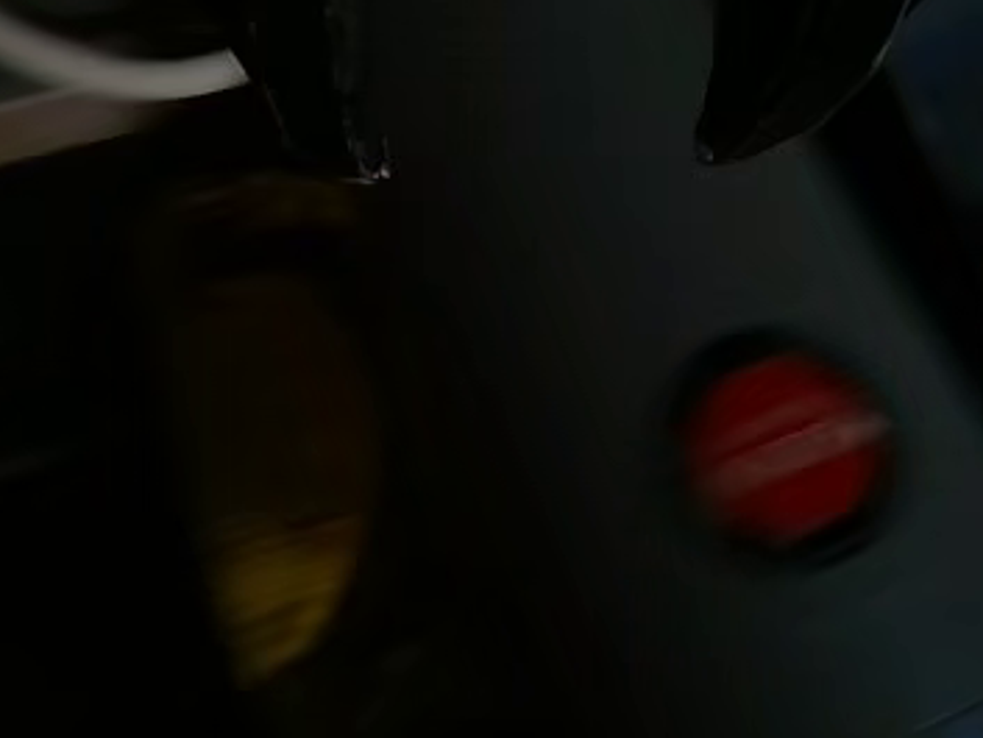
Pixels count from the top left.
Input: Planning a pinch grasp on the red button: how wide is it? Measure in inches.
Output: 1.7 inches.
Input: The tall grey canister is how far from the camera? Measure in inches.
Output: 8.5 inches.
